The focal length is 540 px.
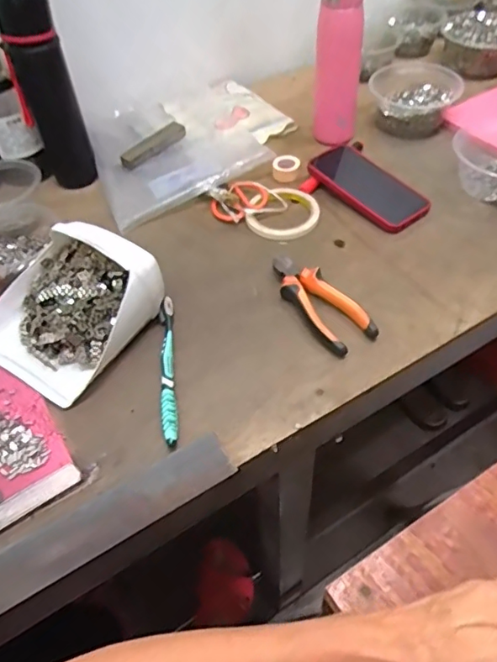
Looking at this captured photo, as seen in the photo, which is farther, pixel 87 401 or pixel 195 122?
pixel 195 122

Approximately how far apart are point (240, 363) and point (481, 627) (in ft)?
1.082

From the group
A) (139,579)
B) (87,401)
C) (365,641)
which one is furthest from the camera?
(139,579)

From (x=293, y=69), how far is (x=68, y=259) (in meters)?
0.578

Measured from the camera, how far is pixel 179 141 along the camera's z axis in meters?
0.810

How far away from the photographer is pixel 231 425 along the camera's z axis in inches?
20.78

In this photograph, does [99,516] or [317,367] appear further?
[317,367]

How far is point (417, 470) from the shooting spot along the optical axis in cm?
107.7

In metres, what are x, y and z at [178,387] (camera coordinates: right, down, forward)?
(-0.071, 0.058, 0.550)

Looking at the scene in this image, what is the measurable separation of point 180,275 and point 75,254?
122 mm

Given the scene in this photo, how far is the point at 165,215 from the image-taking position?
72.9cm

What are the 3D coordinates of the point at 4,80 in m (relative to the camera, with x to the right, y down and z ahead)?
(-0.307, -0.315, 0.681)

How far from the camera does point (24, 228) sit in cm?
71.0

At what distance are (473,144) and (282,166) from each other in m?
0.262

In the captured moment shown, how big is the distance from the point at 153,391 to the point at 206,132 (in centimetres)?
45.5

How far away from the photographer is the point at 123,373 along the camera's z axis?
1.863 feet

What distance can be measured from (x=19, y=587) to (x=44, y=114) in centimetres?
59.2

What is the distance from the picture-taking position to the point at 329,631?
13.16 inches

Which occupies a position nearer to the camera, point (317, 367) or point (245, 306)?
point (317, 367)

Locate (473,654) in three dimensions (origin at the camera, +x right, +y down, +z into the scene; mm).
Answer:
(126, 181, 303)

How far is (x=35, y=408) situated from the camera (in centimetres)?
53.3

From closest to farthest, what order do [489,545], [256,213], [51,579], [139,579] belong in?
[51,579]
[489,545]
[256,213]
[139,579]

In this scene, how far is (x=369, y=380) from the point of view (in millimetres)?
551
